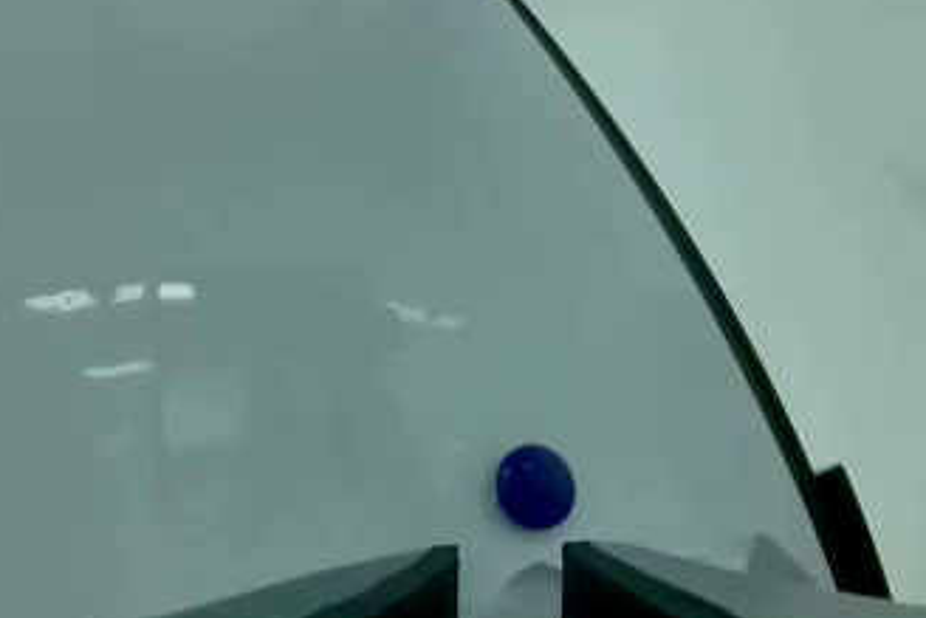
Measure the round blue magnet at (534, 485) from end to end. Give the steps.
Physical size: about 2.9 cm
Endpoints: (534, 444), (534, 529)
Apparent size = 529 - 444 = 85 px
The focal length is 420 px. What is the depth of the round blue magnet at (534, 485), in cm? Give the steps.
Depth = focal length * physical size / apparent size = 420 * 2.9 / 85 = 14.3 cm
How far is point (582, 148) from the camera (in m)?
0.28
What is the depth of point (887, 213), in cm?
45.6
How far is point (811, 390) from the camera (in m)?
0.57
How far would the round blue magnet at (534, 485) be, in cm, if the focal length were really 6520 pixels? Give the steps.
Depth = focal length * physical size / apparent size = 6520 * 2.9 / 85 = 222.4 cm
